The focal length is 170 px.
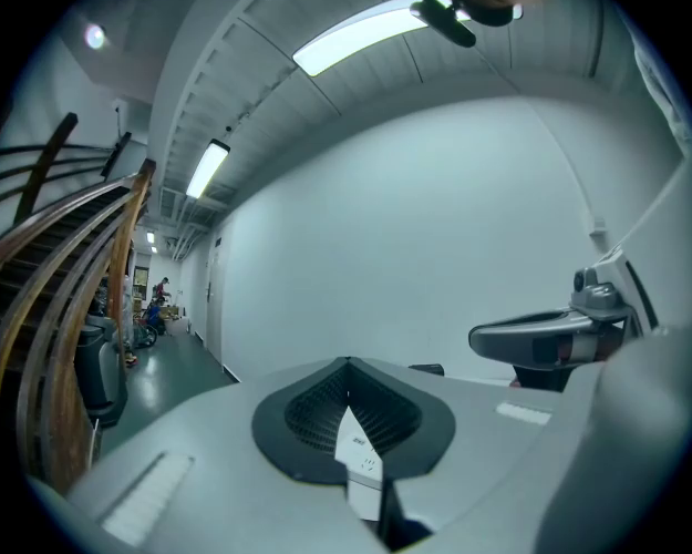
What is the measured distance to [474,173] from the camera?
1.834 ft

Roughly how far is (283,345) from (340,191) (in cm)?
109.2

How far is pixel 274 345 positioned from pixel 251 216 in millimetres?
1366

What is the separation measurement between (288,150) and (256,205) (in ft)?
2.260

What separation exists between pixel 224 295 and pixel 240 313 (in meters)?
0.603

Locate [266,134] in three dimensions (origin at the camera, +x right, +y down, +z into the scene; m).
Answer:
(-0.798, -1.420, 1.263)

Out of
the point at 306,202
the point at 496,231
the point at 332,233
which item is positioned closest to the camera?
the point at 496,231

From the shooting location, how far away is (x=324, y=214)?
1.010 m

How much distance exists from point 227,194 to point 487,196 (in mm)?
3201

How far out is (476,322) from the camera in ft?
1.703

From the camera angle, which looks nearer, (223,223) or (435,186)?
(435,186)

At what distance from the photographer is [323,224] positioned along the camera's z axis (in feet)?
3.287

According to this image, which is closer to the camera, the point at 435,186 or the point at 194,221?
the point at 435,186

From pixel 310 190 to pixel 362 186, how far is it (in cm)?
45.2

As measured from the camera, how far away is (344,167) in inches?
38.32

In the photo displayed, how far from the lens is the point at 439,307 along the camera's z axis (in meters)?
0.606

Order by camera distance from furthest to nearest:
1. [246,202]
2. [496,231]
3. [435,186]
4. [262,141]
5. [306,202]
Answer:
[246,202]
[262,141]
[306,202]
[435,186]
[496,231]

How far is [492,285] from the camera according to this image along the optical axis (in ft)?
1.654

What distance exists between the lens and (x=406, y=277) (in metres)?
0.692

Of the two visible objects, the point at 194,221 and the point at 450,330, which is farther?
the point at 194,221

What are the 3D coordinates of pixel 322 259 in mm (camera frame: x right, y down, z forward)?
(-137, -101, 968)

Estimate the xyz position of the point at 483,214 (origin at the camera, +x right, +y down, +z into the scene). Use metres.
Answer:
(0.556, -0.252, 0.538)

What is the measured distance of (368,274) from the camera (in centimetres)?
79.7
